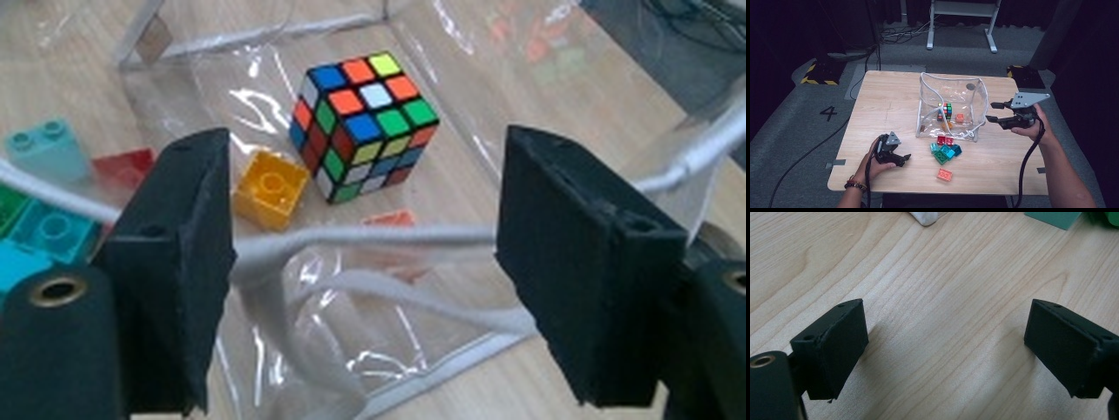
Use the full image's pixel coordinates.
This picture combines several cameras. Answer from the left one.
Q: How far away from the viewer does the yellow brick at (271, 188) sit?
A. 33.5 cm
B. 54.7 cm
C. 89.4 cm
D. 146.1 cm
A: A
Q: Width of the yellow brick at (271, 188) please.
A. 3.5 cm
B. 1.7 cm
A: A
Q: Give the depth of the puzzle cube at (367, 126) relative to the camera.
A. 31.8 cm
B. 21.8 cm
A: A
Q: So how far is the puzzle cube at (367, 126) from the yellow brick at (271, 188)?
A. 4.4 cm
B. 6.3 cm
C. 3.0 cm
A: B
